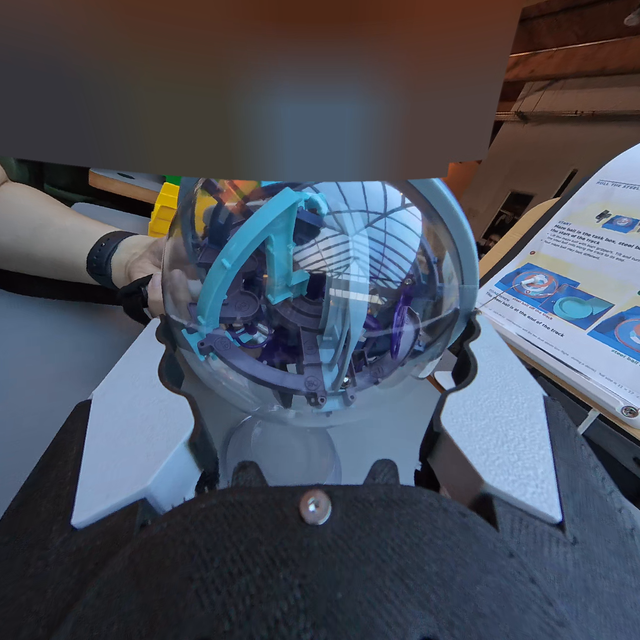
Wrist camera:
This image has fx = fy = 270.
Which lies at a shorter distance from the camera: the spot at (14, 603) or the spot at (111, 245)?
the spot at (14, 603)
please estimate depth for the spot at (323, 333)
about 0.109 m
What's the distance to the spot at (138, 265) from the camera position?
about 0.239 m
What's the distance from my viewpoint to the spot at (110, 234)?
about 0.260 m
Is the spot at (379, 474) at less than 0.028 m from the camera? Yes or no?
no
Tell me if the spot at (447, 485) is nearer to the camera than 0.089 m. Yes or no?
yes
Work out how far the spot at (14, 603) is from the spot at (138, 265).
about 0.245 m
